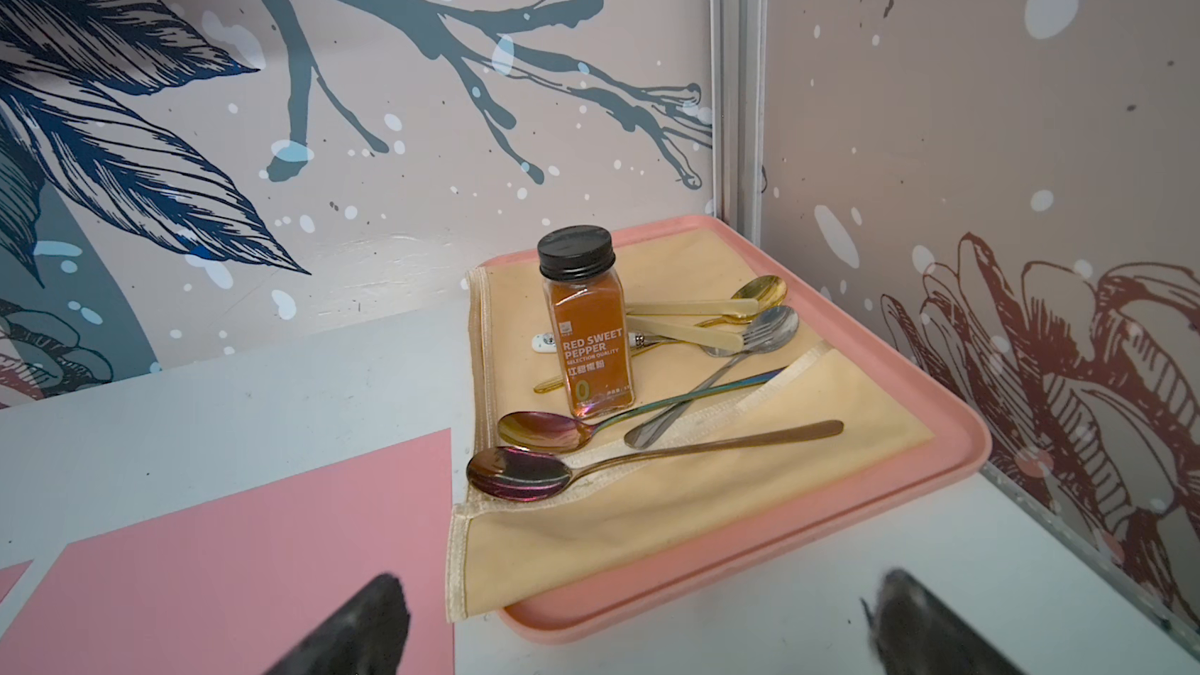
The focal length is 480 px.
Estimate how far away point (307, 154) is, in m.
0.422
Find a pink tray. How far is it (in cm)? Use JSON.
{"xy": [560, 616], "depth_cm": 20.2}
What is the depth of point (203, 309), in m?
0.437
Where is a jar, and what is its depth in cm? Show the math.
Location: (584, 290)
Edges: (570, 227), (608, 412)
Size in pixels = sqrt((608 - 570)**2 + (412 - 227)**2) = 189 px
Real size ~ 10.9 cm
Depth = focal length * real size / size in pixels = 480 * 10.9 / 189 = 27.7 cm
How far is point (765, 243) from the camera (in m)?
0.522
